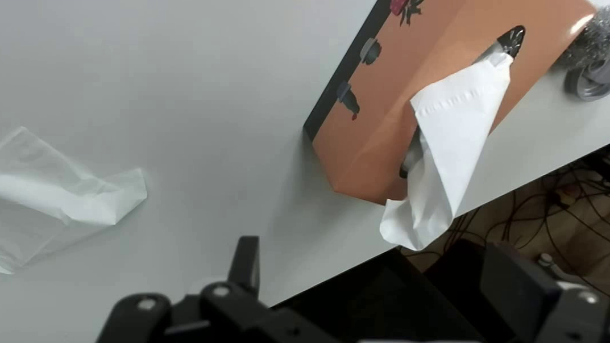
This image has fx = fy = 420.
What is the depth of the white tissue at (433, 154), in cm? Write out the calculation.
Physical size ≈ 14.9 cm
Edges: (398, 245), (469, 66)
Apparent size = √((469 - 398)² + (245 - 66)²) = 193 px
Distance from the camera = focal length · physical size / apparent size = 420 · 14.9 / 193 = 32.4 cm
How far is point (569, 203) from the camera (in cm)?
190.6
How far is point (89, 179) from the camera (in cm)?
46.9
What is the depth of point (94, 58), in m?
0.39
